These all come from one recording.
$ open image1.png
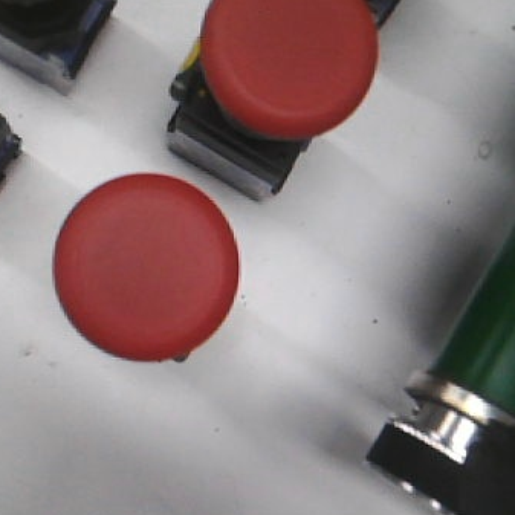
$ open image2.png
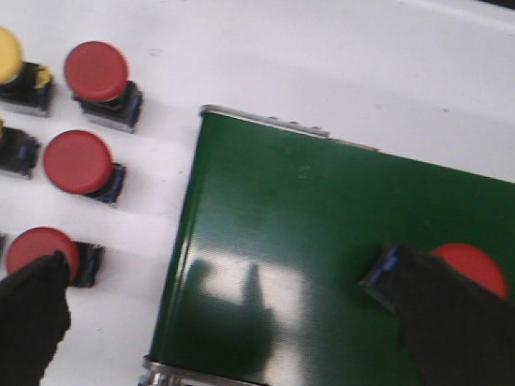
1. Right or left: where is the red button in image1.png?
Left.
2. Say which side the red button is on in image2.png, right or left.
Left.
